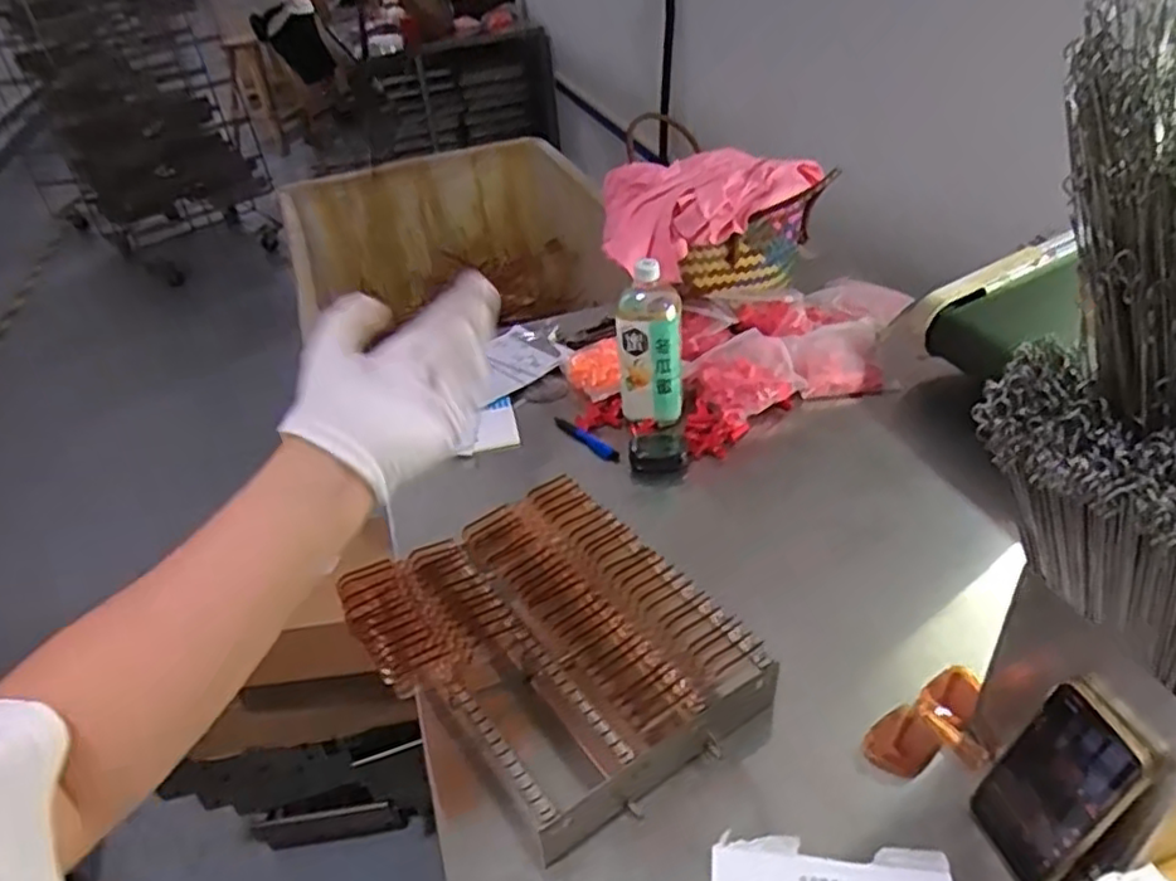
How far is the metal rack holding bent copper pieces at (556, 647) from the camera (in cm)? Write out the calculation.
Edges: (352, 570), (568, 854)
Actual size across the view ≈ 32.5 cm
Size in the image = √((568 - 352)² + (854 - 570)²) = 357 px
Focal length ≈ 790 px
Depth = focal length × actual size / size in the image = 790 × 32.5 / 357 = 71.9 cm
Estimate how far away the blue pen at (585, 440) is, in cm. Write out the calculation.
Edges: (554, 419), (619, 461)
Actual size across the view ≈ 10.3 cm
Size in the image = √((619 - 554)² + (461 - 419)²) = 77 px
Depth = focal length × actual size / size in the image = 790 × 10.3 / 77 = 105.7 cm
